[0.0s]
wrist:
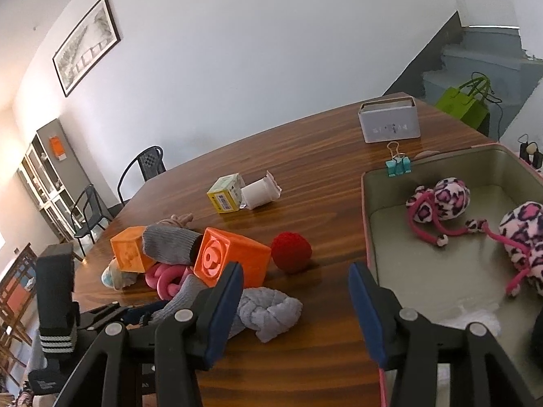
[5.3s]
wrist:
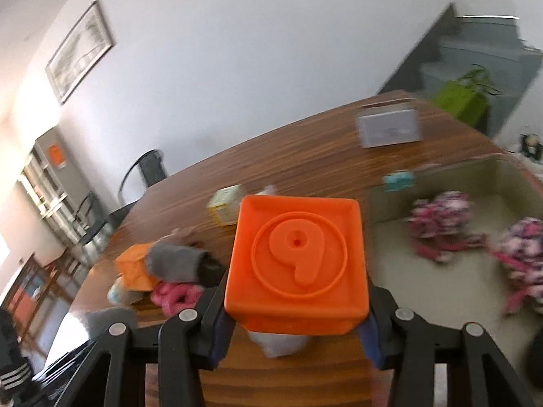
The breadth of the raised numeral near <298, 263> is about 22 millimeters.
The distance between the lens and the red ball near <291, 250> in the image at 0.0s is 238 millimeters.
